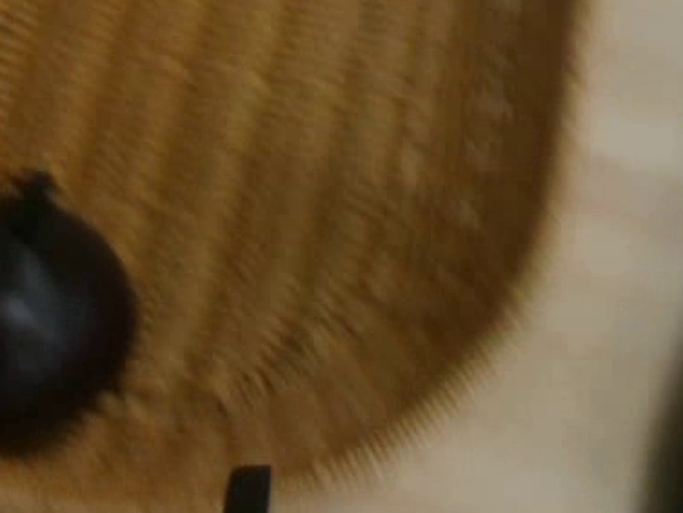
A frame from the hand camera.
What's the distance to the spot at <257, 202> from the camera position? Answer in a sentence.
I'd estimate 15.9 in.
Say how far the spot at <109, 493> is from the spot at <622, 6>. Tell me briefly.
10.7 in
Of the spot at <622, 6> and the spot at <109, 493>, which sits deeper in the scene? Answer in a sentence.
The spot at <622, 6> is deeper.
